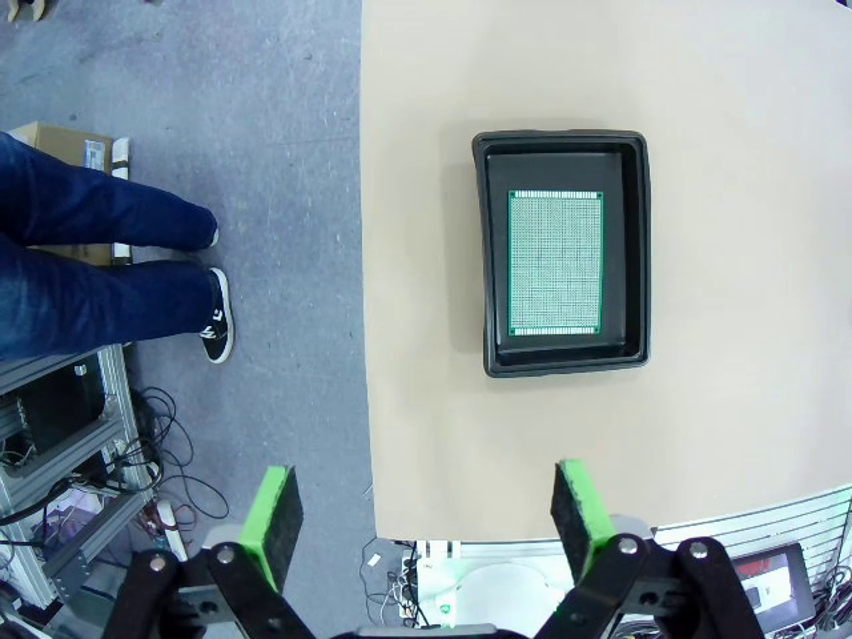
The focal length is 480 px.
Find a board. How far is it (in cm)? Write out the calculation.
Pixel: (555, 260)
Edges: (555, 335), (556, 191)
Size in the image = √((556 − 555)² + (335 − 191)²) = 144 px
True size ≈ 12.0 cm
Distance = focal length × true size ÷ size in the image = 480 × 12.0 ÷ 144 = 40.0 cm
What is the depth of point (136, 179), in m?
1.253
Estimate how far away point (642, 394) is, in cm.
40.8
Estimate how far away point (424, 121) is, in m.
0.365
